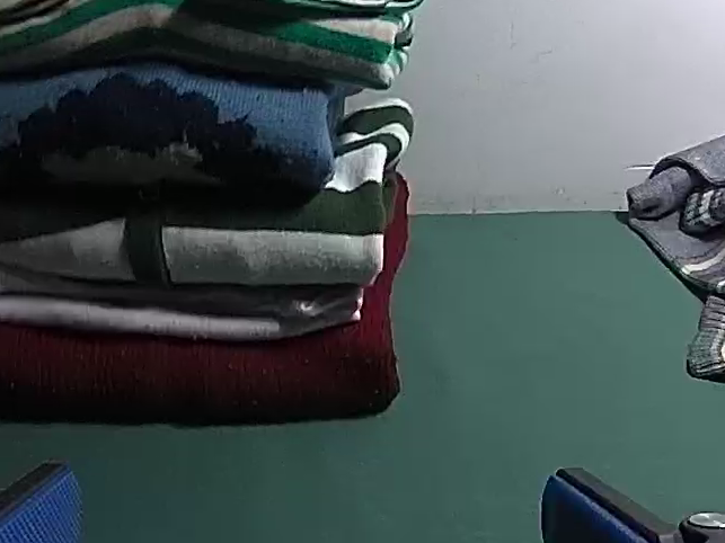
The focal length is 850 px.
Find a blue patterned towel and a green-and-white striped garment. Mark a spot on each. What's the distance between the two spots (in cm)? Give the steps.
Blue patterned towel: pixel (142, 119), depth ~ 37.9 cm
Green-and-white striped garment: pixel (262, 14), depth ~ 37.5 cm
Gap across the image ~ 7.3 cm
Depth gap = 37.9 - 37.5 = 0.4 cm
Distance = sqrt(gap across the image**2 + depth gap**2) = sqrt(7.3**2 + 0.4**2) = 7.3 cm
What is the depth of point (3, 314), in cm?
42.8
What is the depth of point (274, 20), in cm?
37.4
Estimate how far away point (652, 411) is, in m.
0.425
